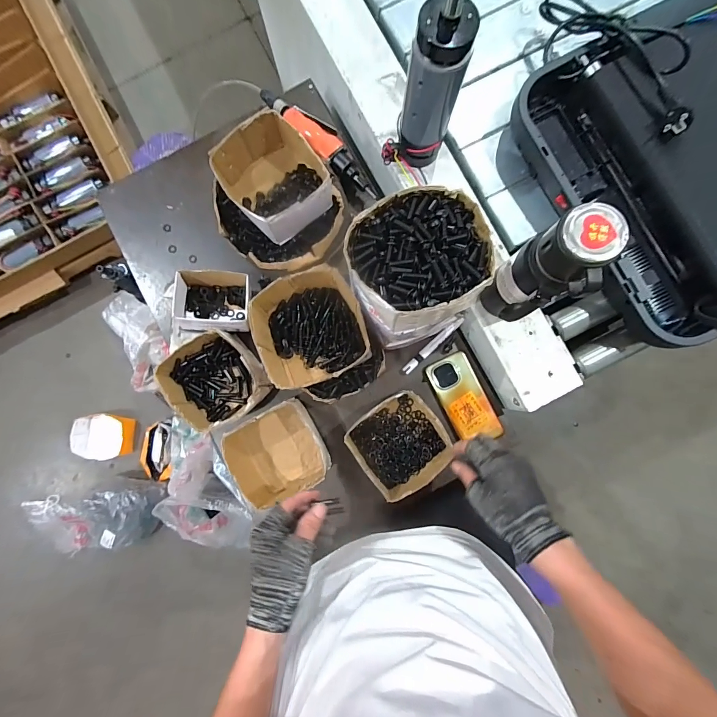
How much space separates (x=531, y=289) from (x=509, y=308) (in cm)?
7.5

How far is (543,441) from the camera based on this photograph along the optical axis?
49.85 inches

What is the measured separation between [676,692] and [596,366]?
40.2cm

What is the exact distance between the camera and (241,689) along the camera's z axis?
32.8 centimetres

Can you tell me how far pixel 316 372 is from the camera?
1.770 feet

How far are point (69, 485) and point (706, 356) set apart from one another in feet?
7.786

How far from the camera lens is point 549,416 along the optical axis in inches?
49.59

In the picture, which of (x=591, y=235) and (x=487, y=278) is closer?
(x=591, y=235)

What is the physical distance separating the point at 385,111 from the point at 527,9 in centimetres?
31.1

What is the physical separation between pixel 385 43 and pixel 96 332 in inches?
53.84

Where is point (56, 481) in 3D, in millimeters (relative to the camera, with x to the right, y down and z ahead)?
(-1100, 448, 1259)

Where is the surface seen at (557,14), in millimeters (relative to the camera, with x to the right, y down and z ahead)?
(323, -559, 562)

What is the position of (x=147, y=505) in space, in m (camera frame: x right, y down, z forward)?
(-0.713, 0.498, 1.168)

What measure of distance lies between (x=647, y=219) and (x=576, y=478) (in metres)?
1.005

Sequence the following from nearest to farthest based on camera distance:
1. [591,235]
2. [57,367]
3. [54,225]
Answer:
[591,235] < [54,225] < [57,367]

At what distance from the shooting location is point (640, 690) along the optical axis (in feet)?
0.987

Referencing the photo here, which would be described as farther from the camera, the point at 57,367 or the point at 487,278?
the point at 57,367

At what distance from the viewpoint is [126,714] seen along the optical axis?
1.232 m

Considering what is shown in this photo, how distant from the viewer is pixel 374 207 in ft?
1.298

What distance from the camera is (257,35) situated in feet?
4.647

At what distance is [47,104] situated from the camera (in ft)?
3.958

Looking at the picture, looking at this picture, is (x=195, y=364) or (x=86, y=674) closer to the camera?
(x=195, y=364)

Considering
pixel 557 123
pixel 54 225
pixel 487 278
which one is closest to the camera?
pixel 487 278
